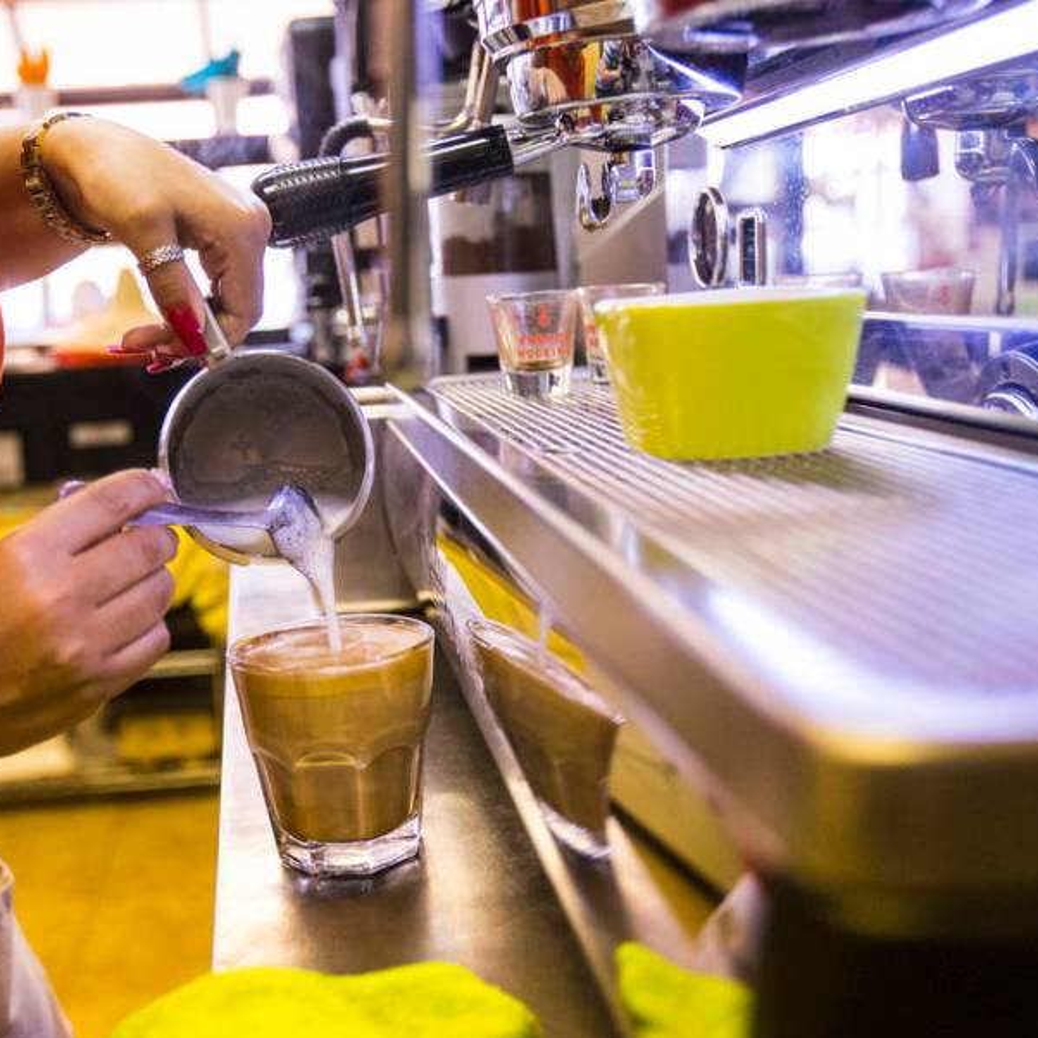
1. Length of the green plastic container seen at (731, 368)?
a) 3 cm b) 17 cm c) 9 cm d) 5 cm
c) 9 cm
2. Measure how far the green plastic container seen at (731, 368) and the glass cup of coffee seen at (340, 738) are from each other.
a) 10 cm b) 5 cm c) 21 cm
c) 21 cm
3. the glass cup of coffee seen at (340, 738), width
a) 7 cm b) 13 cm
a) 7 cm
